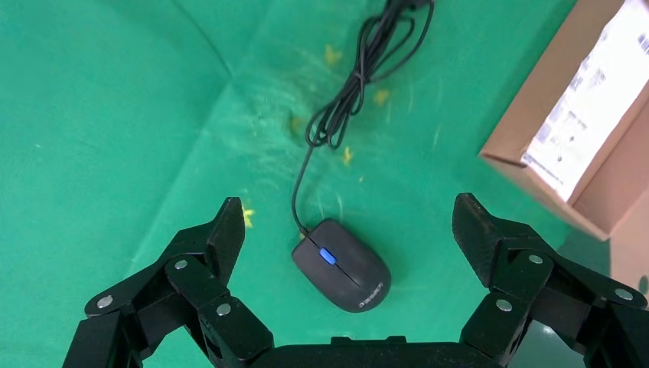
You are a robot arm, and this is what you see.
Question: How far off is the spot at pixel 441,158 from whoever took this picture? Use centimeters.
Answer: 32.6

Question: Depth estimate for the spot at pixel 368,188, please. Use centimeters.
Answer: 31.1

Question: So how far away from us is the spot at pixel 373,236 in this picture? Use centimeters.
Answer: 33.0

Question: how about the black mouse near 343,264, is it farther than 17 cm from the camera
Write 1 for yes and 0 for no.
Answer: 1

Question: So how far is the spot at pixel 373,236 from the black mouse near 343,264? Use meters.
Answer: 0.043

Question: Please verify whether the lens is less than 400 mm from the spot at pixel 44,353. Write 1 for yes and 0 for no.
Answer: 1

